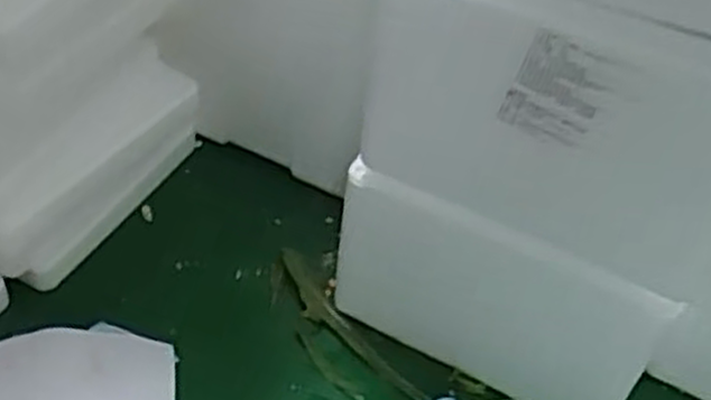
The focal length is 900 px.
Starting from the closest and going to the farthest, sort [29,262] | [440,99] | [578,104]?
[578,104] → [440,99] → [29,262]

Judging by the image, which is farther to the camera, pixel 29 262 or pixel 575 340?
pixel 29 262

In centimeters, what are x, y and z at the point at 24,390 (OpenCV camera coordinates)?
(-27.4, 15.7, 70.3)

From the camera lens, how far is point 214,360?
78.2cm

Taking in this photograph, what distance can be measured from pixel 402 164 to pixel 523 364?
198 millimetres

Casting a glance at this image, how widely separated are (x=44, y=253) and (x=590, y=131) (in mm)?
477

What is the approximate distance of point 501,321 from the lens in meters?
0.734

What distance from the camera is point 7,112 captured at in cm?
64.5

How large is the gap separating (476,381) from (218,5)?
385 mm

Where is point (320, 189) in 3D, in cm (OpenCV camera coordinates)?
(-3.8, -1.0, 93.2)

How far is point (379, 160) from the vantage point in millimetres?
707

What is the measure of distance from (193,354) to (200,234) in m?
0.145

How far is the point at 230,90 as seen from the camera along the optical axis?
0.852 meters

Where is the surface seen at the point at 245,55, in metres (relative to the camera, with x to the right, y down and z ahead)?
(-0.096, -0.124, 0.776)

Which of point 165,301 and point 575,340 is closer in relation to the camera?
point 575,340

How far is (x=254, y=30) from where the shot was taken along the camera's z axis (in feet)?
2.432

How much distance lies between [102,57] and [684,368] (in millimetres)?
544

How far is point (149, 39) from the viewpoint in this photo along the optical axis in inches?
32.96

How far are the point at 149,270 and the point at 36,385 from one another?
0.181 meters

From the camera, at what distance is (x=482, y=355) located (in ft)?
2.517

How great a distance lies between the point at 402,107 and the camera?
65.5 centimetres

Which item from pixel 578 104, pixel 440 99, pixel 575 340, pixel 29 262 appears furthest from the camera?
pixel 29 262
